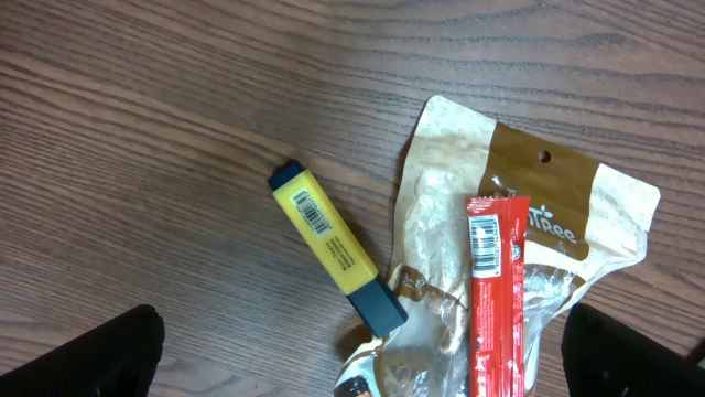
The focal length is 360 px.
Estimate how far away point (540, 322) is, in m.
0.213
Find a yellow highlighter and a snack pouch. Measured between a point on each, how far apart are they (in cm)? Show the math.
Yellow highlighter: at (300, 196), depth ~ 20.4 cm
Snack pouch: at (474, 158), depth ~ 20.2 cm
Gap in the image plane ~ 10.1 cm
Depth gap = 20.4 - 20.2 = 0.2 cm
Straight-line distance = sqrt(gap in the image plane**2 + depth gap**2) = sqrt(10.1**2 + 0.2**2) = 10.1 cm
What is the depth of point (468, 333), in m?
0.200
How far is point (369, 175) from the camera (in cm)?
21.9
